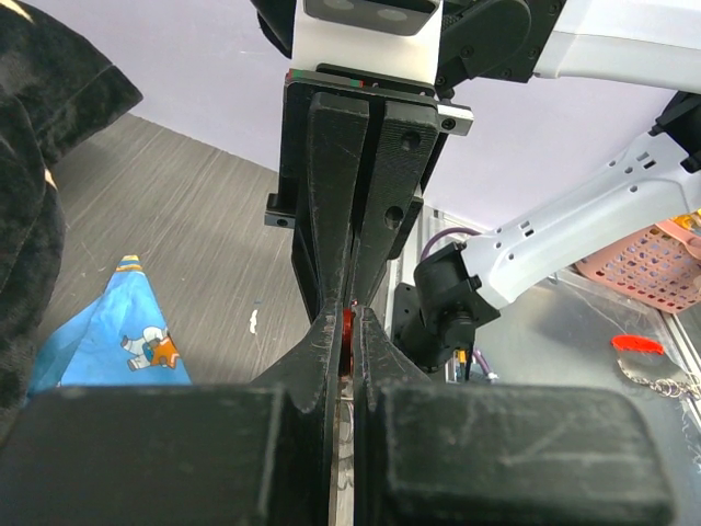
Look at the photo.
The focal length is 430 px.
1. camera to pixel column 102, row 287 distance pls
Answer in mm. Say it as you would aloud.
Four hundred thirty-nine millimetres
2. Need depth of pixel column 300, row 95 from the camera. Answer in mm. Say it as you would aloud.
One hundred sixty-five millimetres
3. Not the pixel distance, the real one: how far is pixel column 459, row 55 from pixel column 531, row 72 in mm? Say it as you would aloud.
Fifty-two millimetres
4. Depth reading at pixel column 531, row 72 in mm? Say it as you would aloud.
Two hundred thirty-eight millimetres
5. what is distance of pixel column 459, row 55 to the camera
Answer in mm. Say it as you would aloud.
Two hundred fifteen millimetres
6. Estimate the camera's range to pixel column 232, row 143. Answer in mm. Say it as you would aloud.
Six hundred seventy-eight millimetres
